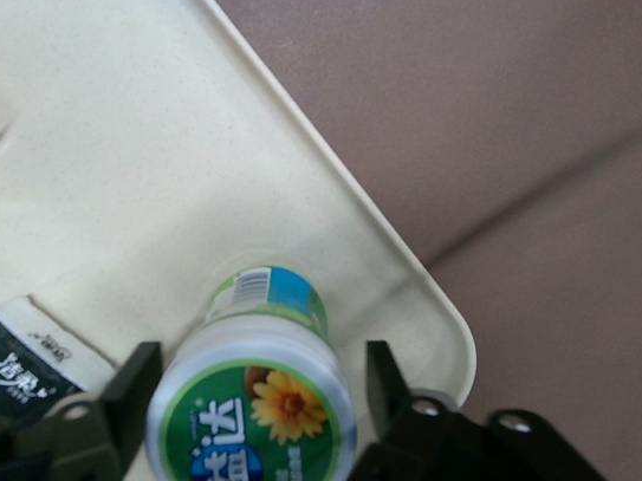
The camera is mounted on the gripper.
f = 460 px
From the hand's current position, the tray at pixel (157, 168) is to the left.
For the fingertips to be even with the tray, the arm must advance 0.04 m.
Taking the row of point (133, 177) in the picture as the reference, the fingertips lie below it.
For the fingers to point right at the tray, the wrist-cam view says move up.
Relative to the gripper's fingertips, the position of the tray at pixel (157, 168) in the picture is higher.
